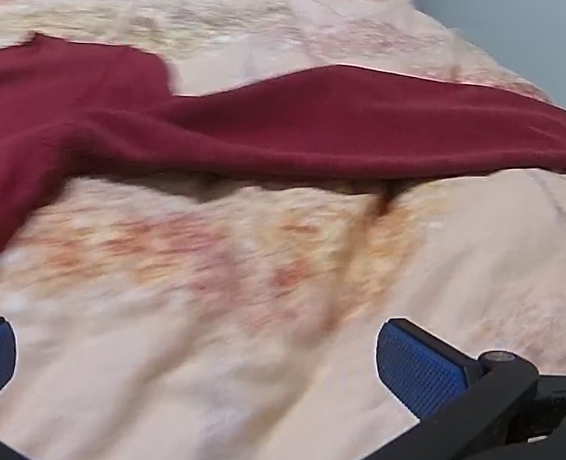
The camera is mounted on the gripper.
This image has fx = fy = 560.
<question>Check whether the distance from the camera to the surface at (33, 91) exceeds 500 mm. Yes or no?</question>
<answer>No.</answer>
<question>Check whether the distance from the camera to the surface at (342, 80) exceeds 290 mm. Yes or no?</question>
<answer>Yes.</answer>
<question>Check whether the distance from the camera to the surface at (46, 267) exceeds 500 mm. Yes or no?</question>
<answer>No.</answer>
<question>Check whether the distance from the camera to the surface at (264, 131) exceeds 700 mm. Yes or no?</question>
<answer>No.</answer>
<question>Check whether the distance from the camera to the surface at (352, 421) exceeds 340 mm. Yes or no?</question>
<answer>No.</answer>
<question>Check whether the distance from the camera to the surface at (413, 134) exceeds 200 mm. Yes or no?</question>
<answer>Yes.</answer>
